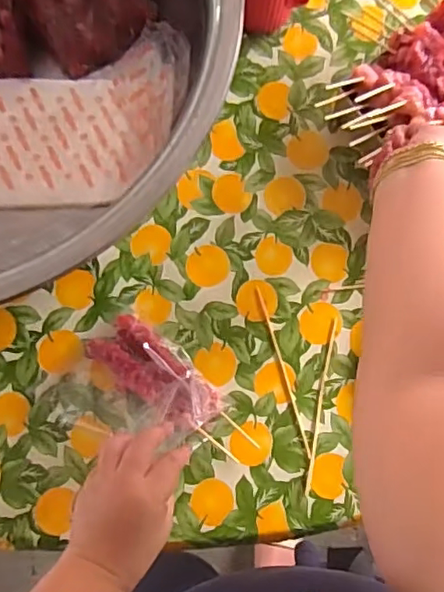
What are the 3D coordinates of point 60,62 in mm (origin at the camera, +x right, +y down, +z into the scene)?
(-182, -263, 728)

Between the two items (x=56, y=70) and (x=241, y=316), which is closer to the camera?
(x=241, y=316)

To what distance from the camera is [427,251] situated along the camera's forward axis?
1.238ft

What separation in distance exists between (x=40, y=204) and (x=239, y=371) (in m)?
0.286

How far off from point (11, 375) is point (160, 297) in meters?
0.178

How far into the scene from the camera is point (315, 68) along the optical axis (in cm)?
72.5

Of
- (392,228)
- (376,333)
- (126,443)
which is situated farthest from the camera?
(126,443)

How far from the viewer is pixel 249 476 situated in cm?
59.2

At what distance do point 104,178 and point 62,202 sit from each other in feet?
0.176

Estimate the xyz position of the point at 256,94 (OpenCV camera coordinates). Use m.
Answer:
(0.044, -0.235, 0.719)

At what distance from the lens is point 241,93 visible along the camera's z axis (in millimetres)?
720

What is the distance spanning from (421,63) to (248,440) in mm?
449

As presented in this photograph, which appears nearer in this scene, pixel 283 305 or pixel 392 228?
pixel 392 228

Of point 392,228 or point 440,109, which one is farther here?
point 440,109

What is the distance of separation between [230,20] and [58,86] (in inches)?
9.62

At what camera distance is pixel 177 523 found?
0.583 metres

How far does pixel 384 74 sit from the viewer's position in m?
0.644

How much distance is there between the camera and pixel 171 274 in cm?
65.8

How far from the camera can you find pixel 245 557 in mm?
1206

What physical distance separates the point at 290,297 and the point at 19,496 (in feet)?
1.167

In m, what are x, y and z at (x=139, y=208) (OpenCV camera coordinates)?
(-0.070, -0.074, 0.528)

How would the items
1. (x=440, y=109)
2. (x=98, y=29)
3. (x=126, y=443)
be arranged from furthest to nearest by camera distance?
(x=98, y=29) > (x=440, y=109) > (x=126, y=443)

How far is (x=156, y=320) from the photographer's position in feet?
2.115
